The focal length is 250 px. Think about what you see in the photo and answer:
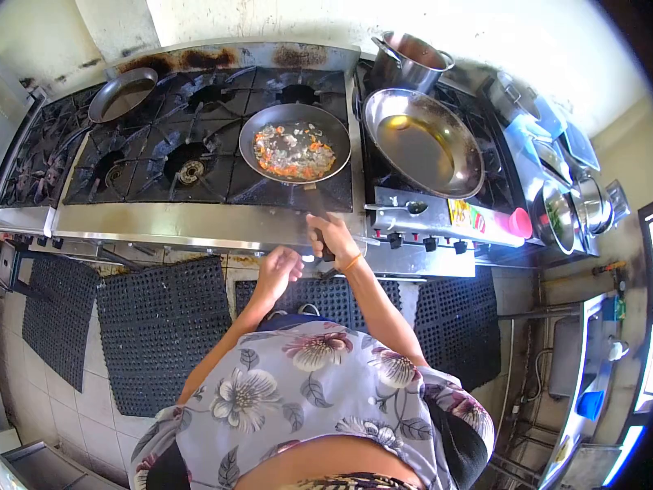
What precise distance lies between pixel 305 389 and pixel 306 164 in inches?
18.79

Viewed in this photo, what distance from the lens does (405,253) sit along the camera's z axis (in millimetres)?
968

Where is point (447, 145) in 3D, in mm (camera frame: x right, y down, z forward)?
(386, -308, 682)

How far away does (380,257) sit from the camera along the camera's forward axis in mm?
968

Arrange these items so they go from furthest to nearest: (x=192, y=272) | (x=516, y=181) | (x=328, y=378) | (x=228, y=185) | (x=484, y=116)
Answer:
(x=192, y=272) → (x=484, y=116) → (x=516, y=181) → (x=228, y=185) → (x=328, y=378)

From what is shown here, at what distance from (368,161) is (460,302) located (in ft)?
4.318

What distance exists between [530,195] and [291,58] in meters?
1.080

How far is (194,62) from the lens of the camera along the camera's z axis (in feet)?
2.107

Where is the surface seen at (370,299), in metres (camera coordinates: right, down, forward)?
(0.069, 0.084, 0.386)

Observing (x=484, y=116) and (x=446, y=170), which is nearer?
(x=446, y=170)

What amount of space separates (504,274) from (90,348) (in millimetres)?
3013

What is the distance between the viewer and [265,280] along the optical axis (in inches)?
15.41

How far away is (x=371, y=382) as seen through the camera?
0.662 ft

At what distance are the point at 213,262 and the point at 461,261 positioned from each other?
4.150 feet

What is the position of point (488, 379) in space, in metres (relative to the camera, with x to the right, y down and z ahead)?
(1.386, 1.073, 1.549)

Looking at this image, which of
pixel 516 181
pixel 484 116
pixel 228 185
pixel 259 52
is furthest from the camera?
pixel 484 116

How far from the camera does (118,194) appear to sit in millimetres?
521

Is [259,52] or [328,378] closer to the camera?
[328,378]

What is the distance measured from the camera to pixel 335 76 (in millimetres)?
729

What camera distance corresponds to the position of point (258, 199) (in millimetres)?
586

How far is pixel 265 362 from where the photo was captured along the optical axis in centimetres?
23.0

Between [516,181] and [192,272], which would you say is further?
[192,272]

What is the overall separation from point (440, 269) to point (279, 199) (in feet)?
2.427
